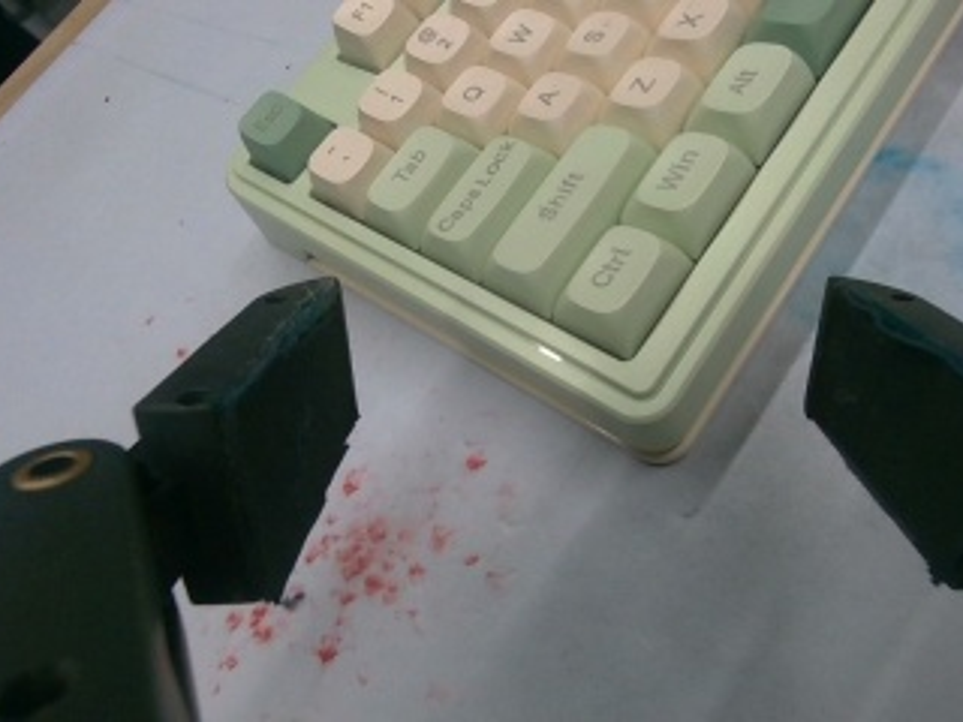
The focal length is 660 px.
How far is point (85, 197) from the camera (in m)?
0.257
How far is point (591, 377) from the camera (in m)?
0.120
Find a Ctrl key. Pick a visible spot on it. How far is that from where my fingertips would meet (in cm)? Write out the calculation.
Where the fingertips would meet: at (577, 333), depth ≈ 10.8 cm
Ctrl key: at (618, 278), depth ≈ 11.7 cm
Forward = object depth − fingertip depth = 11.7 − 10.8 = 0.9 cm
Right of the fingertips ≈ 0.8 cm
Down from the fingertips ≈ -1.0 cm
Straight-line distance = √(forward² + right² + down²) = √(0.9² + 0.8² + (-1.0)²) = 1.6 cm
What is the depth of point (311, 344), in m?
0.092
